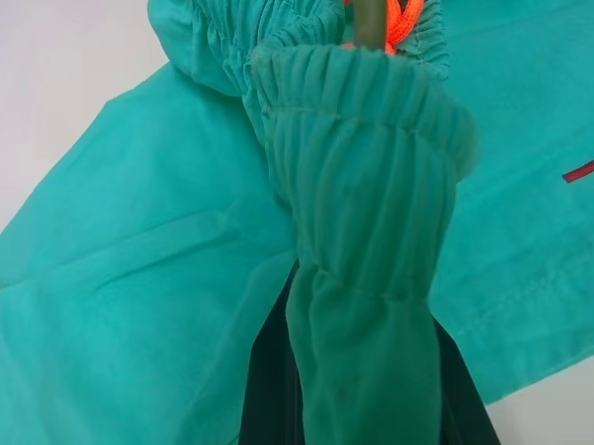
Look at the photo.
Q1. What distance is the gathered waistband at pixel (359, 134) from the camera at? Use millimeters.
A1. ~59 mm

Q2. Along the viewing direction, how far away is the surface at (32, 284)? Use millimeters.
A2. ~157 mm

Q3. Looking at this photo, is the surface at (52, 198) farther from the camera than the surface at (537, 208)? Answer yes or no.
A3. yes

